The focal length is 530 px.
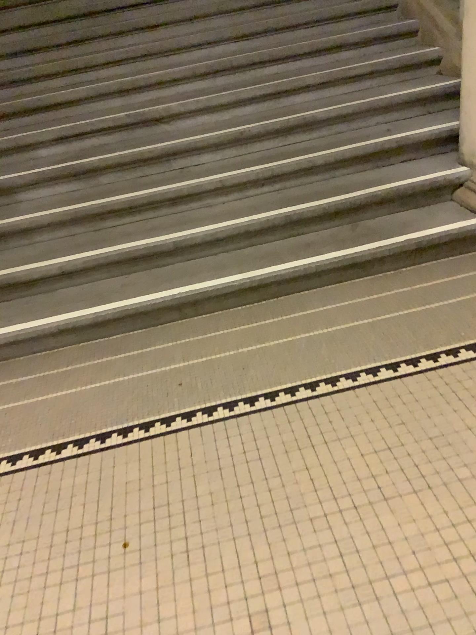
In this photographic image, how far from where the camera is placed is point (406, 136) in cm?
298

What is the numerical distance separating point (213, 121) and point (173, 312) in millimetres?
1365

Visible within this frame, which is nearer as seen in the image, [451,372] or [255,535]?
[255,535]

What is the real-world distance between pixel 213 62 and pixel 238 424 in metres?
2.73

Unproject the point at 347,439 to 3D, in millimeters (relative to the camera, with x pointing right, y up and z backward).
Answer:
(361, -420, -1725)

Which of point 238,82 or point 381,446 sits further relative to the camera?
point 238,82

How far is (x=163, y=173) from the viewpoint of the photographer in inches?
121

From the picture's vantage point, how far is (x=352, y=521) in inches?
57.3

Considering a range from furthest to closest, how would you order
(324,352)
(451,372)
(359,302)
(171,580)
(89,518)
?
1. (359,302)
2. (324,352)
3. (451,372)
4. (89,518)
5. (171,580)

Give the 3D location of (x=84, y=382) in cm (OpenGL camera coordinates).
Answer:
(-66, -31, -226)

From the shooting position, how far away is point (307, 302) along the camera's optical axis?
2.52 m

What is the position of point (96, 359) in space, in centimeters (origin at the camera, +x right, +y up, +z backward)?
(-64, -22, -241)

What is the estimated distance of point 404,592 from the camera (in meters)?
1.26

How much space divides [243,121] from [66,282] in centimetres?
148

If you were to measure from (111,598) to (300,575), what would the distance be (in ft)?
1.63

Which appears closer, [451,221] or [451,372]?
[451,372]

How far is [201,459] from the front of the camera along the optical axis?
69.2 inches

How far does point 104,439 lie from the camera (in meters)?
1.91

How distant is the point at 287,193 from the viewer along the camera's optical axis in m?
2.89

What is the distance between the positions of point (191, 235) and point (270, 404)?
3.82 feet

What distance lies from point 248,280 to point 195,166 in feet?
3.05

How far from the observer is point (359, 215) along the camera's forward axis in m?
2.80

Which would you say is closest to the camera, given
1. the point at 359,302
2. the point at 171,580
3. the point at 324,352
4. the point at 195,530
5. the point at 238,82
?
the point at 171,580
